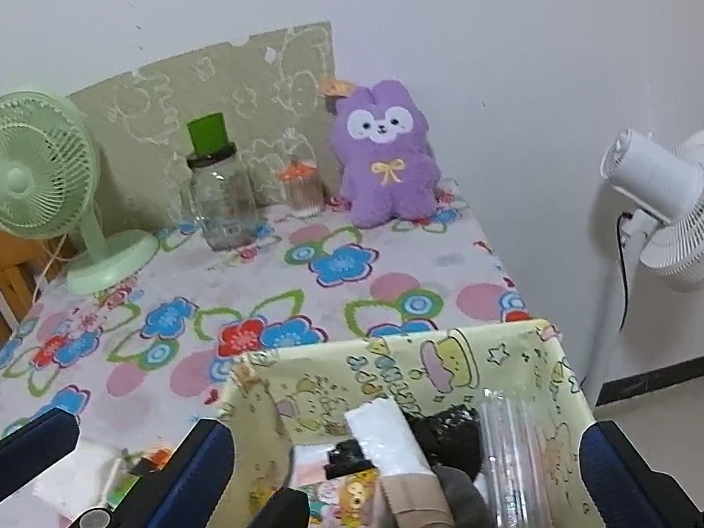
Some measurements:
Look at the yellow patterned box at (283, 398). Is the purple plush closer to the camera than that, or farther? Farther.
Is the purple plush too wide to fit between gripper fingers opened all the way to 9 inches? Nope.
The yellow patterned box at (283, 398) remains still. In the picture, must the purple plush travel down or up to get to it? Down.
